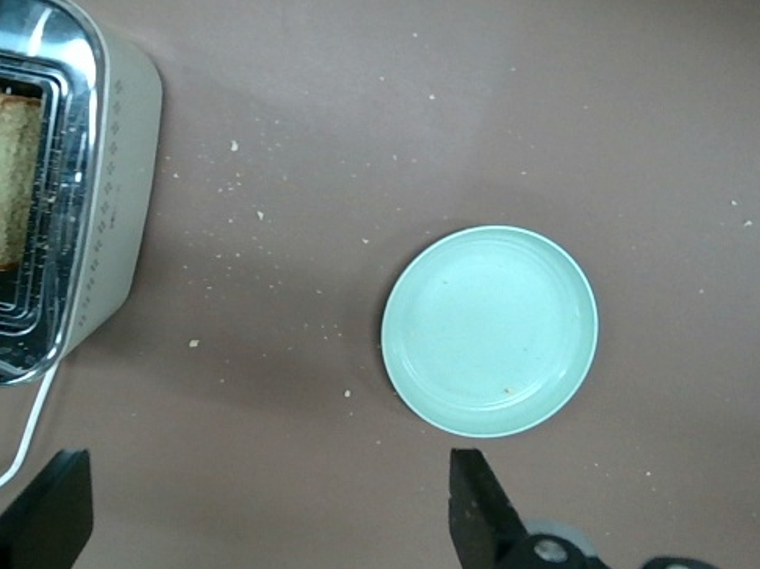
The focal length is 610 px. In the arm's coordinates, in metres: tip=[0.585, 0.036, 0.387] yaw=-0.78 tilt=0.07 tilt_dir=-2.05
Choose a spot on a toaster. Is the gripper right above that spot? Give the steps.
Toaster: pixel (127, 187)
Spot straight below the gripper: (290, 235)
Offset right in the picture: about -0.118 m
Offset up in the picture: about 0.054 m
Picture right, in the arm's axes = (cos(yaw), sin(yaw)) = (cos(-0.78), sin(-0.78)) = (0.711, -0.703)
Picture up, in the arm's axes = (-sin(yaw), cos(yaw)) = (0.703, 0.711)
Move = offset right * picture right + offset up * picture up = -0.118 * (0.711, -0.703) + 0.054 * (0.703, 0.711) = (-0.046, 0.121) m
New position = tip + move = (0.585, 0.036) + (-0.046, 0.121) = (0.539, 0.157) m
Distance to move = sqrt((-0.046)^2 + 0.121^2) = 0.129 m
Lined up (within 0.02 m)? 0.129 >= 0.02, so no
